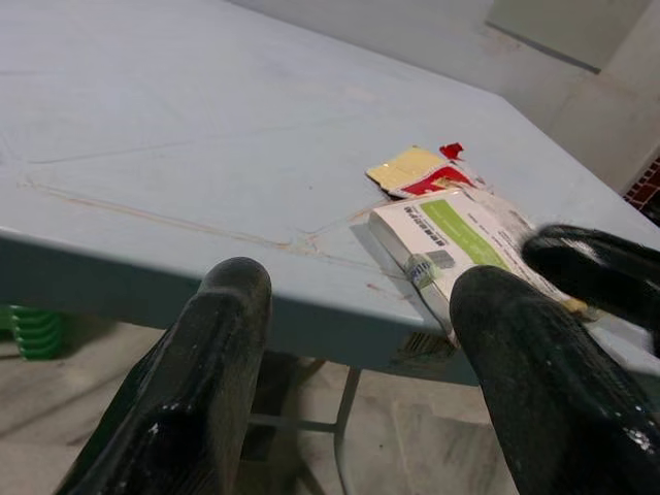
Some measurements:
What's the depth of the spot at pixel x=327, y=254 in this frame?
(1) 145 mm
(2) 232 mm

2

Estimate the true distance between the spot at pixel x=295, y=69 and the carton at x=453, y=238.
(1) 268 mm
(2) 376 mm
(3) 743 mm
(4) 529 mm

2

If you measured from the camera, would the spot at pixel x=295, y=69 or the spot at pixel x=372, y=225 be closer?
(1) the spot at pixel x=295, y=69
(2) the spot at pixel x=372, y=225

2

The spot at pixel x=263, y=448 or the carton at x=453, y=238: which one is nearer the camera?
(1) the carton at x=453, y=238
(2) the spot at pixel x=263, y=448

1

Could you estimate how far the spot at pixel x=440, y=363 is from the camera?
(1) 49 mm
(2) 235 mm
(3) 515 mm
(4) 107 mm

2

Between the spot at pixel x=263, y=448 and the spot at pixel x=440, y=363, what's the distance?
(1) 494 mm
(2) 726 mm

2

What's the distance from my viewpoint to the spot at pixel x=170, y=156?
(1) 406 mm
(2) 259 mm

2

